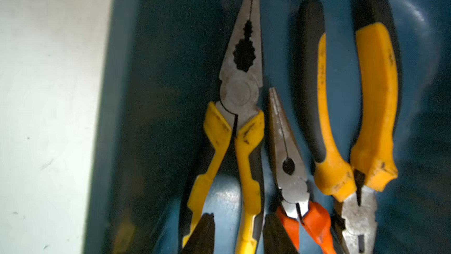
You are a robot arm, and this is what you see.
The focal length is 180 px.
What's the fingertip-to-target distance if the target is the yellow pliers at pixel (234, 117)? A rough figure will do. 0.05 m.
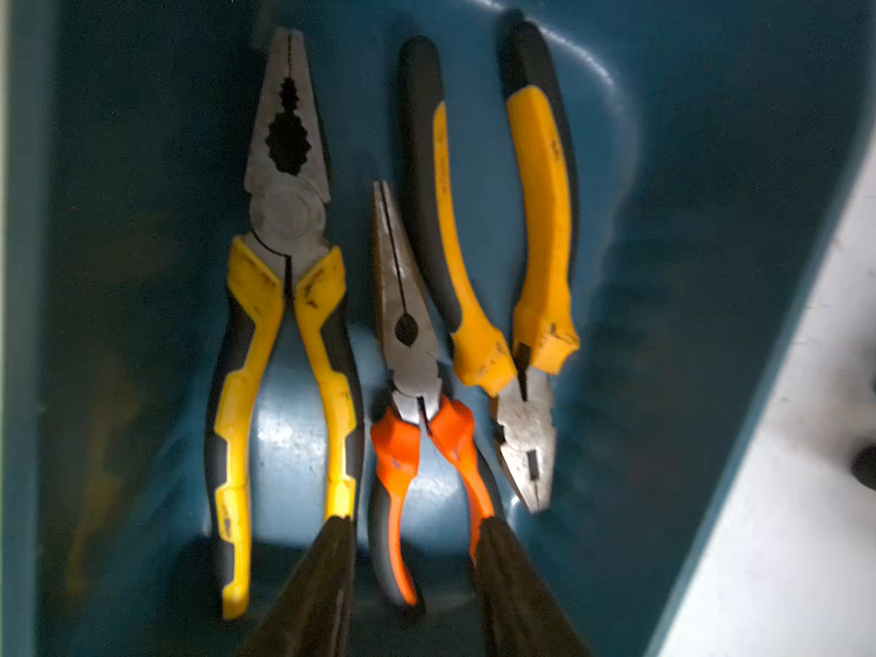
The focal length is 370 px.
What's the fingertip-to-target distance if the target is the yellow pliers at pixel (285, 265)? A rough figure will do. 0.08 m.
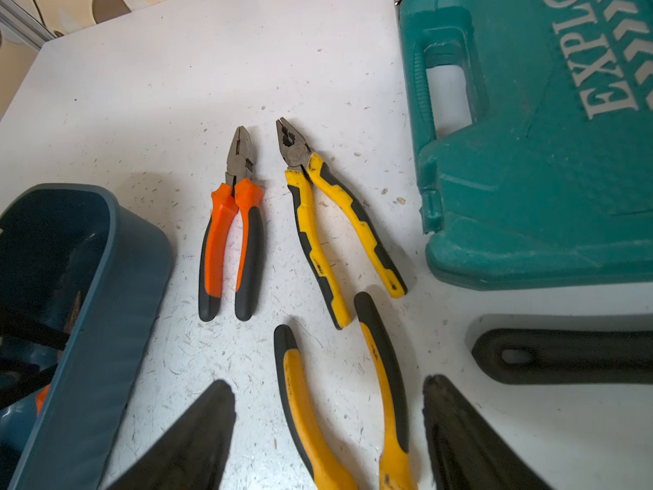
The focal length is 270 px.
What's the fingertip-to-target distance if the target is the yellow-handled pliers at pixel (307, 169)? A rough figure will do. 0.16 m.
